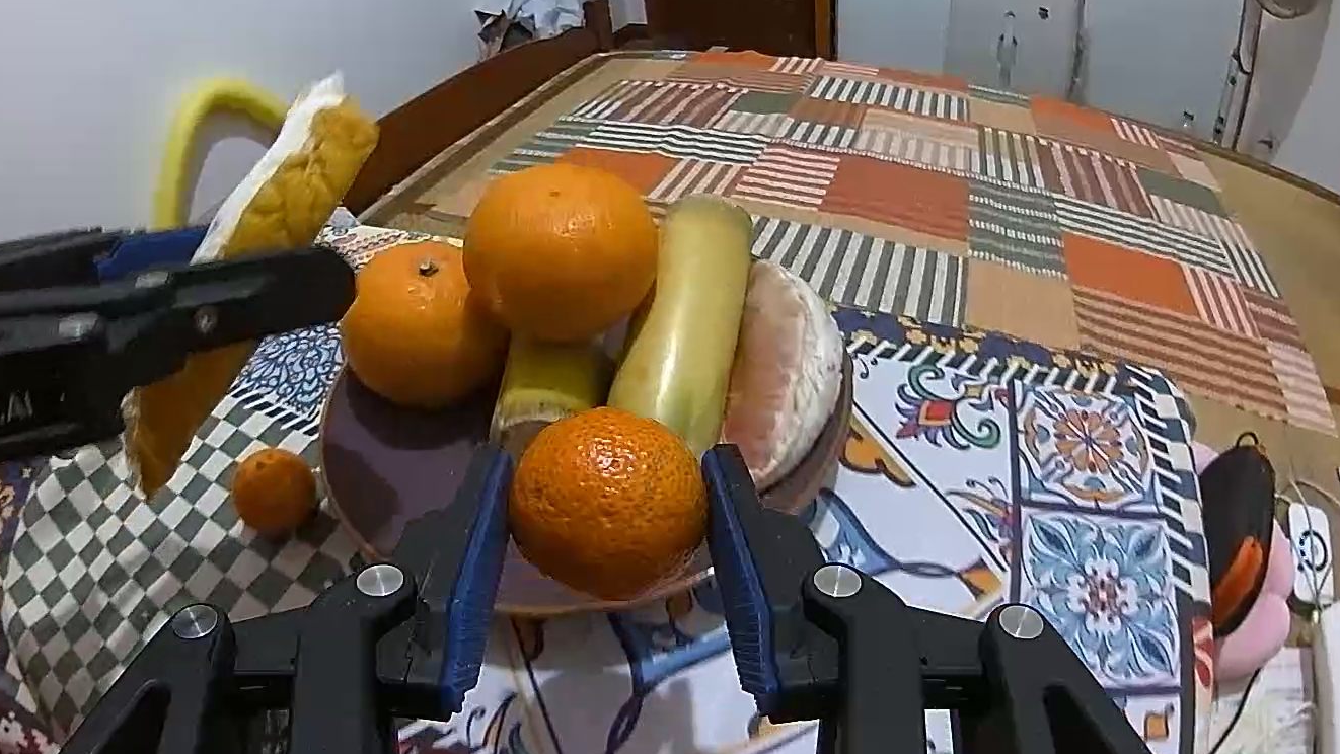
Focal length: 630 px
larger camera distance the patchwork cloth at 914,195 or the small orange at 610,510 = the patchwork cloth
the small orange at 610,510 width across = 34 mm
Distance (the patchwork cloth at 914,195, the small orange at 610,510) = 723 mm
